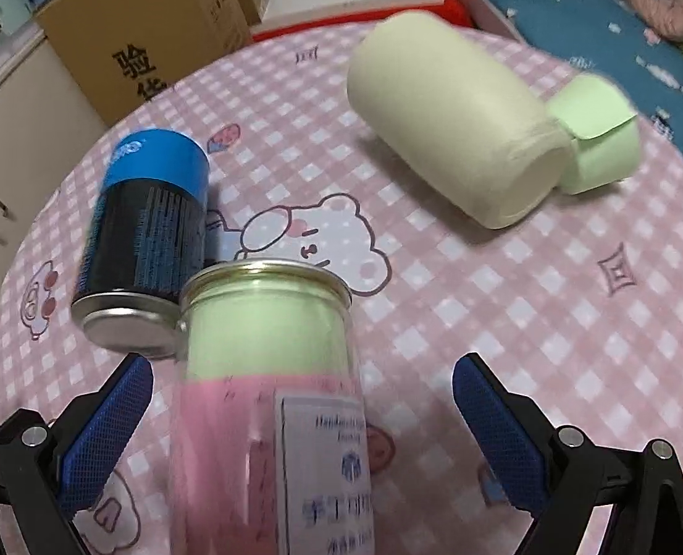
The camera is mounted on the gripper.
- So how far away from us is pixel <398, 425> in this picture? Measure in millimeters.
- approximately 150 mm
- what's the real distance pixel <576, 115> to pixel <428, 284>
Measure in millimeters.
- approximately 112 mm
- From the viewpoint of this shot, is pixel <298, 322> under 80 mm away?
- no
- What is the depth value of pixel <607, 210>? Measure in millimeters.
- approximately 176 mm
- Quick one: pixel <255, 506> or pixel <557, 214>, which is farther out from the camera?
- pixel <557, 214>
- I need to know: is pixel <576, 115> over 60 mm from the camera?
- yes
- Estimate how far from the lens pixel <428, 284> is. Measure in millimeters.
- approximately 179 mm
